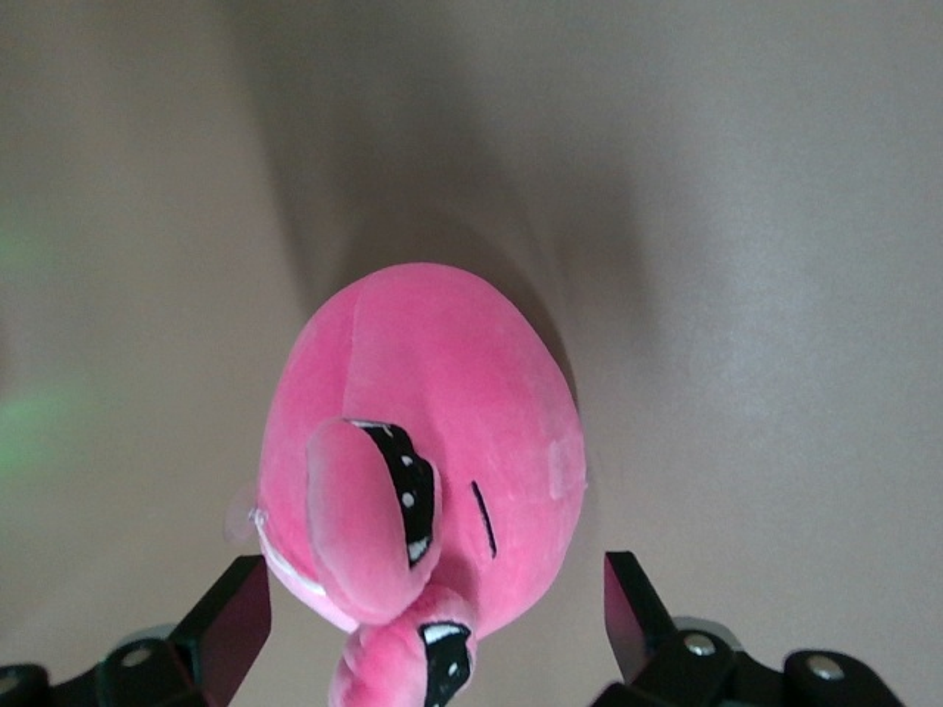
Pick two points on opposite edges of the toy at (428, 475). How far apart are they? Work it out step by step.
Physical span ≈ 15.0 cm
Edge pixels: (261, 550), (576, 409)
Apparent span = √((576 - 261)² + (550 - 409)²) = 345 px
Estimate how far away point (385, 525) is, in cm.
16.1
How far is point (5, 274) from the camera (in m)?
0.444
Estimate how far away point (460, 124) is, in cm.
31.3
